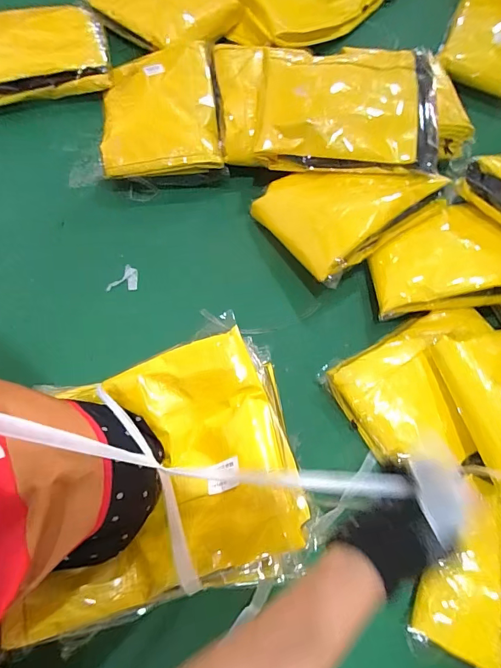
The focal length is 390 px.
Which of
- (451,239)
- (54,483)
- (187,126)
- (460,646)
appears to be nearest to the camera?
(54,483)

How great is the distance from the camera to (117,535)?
40.2 centimetres

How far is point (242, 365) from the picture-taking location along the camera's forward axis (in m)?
0.453

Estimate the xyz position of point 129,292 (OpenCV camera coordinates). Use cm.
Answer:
(-22.9, -8.0, 76.1)

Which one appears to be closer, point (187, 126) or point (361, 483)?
point (361, 483)

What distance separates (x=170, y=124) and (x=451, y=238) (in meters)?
0.583

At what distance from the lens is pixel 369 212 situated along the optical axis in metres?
0.689

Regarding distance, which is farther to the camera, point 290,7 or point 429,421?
point 290,7

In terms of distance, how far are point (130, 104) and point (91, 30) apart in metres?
0.228

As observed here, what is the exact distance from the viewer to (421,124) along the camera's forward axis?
2.308 feet

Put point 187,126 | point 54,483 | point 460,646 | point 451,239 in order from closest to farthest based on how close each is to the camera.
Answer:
point 54,483, point 460,646, point 451,239, point 187,126

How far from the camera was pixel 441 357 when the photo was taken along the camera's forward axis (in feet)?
1.970

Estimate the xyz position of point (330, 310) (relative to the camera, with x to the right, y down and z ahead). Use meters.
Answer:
(0.156, -0.045, 0.746)

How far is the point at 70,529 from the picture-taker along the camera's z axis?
14.33 inches

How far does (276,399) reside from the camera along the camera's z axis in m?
0.631

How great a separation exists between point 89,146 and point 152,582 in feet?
2.767

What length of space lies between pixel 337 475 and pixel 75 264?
64.3cm

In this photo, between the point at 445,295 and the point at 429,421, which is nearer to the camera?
the point at 429,421

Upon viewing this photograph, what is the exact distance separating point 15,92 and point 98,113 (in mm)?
166

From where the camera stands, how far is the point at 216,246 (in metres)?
0.792

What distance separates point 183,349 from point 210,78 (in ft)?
2.180

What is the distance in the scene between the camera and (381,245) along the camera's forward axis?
28.20 inches

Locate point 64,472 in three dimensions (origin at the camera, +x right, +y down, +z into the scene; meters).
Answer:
(-0.159, 0.119, 0.355)
